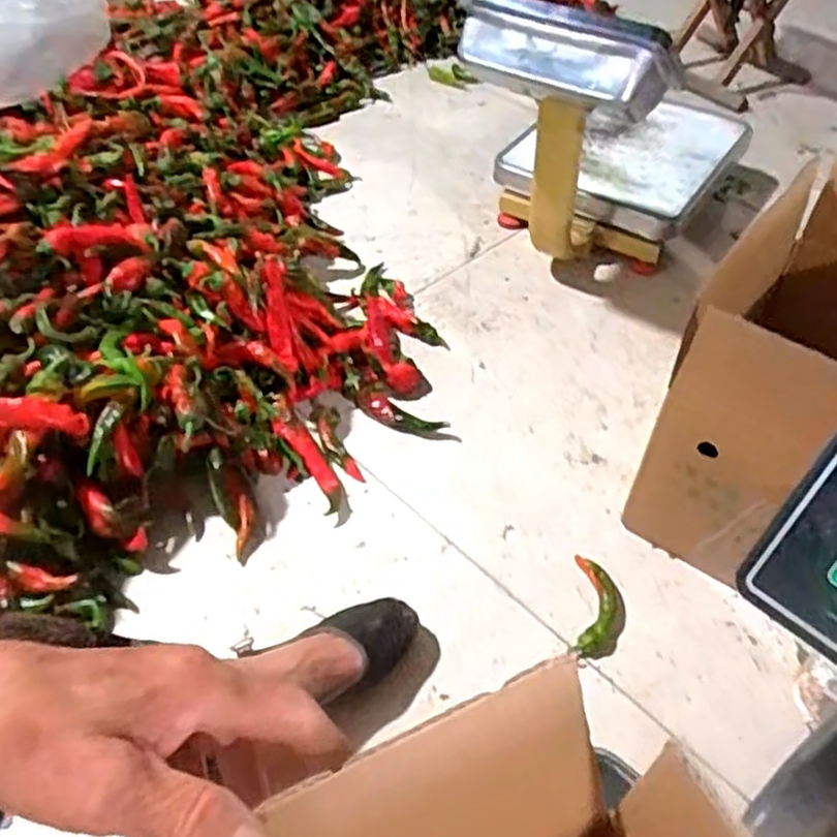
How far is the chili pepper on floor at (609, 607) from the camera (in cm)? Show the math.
Opposite edges: (592, 560), (588, 659)
Real size ≈ 9.4 cm
Apparent size = √((592 - 588)² + (659 - 560)²) = 99 px
Focal length ≈ 760 px
Depth = focal length · real size / apparent size = 760 · 9.4 / 99 = 72.2 cm
